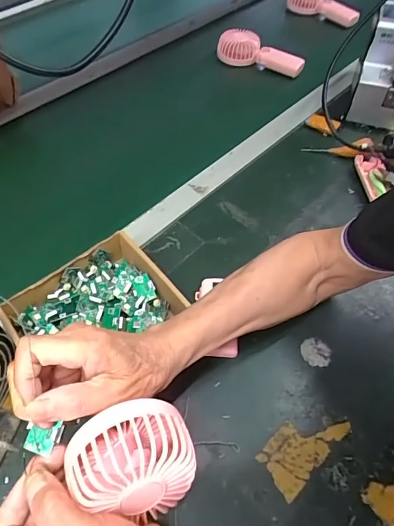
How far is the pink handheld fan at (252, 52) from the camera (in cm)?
80.8
